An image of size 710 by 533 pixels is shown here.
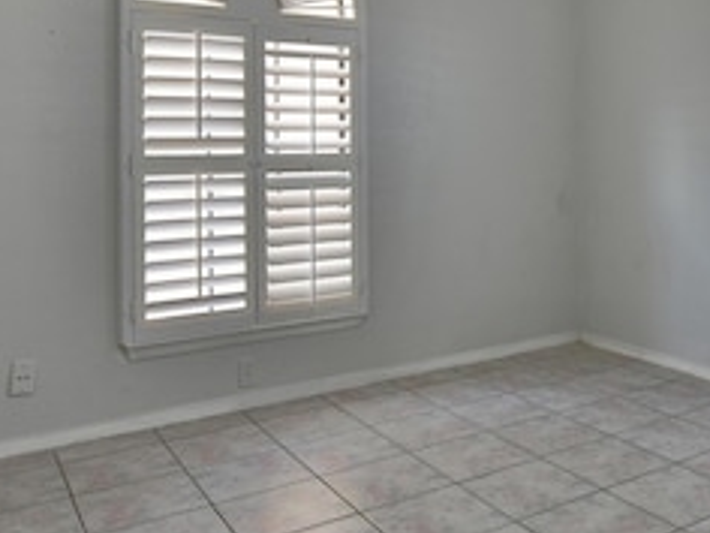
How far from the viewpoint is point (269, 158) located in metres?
3.68

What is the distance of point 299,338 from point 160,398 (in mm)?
588

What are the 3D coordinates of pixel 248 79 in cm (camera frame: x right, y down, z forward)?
(-42, -79, 362)

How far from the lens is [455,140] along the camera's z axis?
4.17 meters

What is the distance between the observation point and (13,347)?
11.5ft

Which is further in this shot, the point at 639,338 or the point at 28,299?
the point at 639,338

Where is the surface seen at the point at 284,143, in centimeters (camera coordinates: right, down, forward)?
(-27, -54, 372)

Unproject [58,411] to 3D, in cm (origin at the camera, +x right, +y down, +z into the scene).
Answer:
(-104, 50, 359)

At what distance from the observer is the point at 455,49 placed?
4.11 m

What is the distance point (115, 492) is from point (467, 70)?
2.37 m

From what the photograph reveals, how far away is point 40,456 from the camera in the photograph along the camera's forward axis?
3.50 metres

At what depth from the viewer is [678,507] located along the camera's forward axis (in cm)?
256

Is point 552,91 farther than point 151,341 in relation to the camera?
Yes

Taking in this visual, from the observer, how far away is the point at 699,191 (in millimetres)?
3730

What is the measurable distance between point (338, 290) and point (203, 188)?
76 cm

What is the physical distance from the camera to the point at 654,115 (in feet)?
13.0

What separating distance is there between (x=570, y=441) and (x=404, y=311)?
1210 millimetres

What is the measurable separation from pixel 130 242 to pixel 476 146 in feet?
5.51

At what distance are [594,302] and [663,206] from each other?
2.54 feet

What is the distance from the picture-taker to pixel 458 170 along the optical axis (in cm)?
420
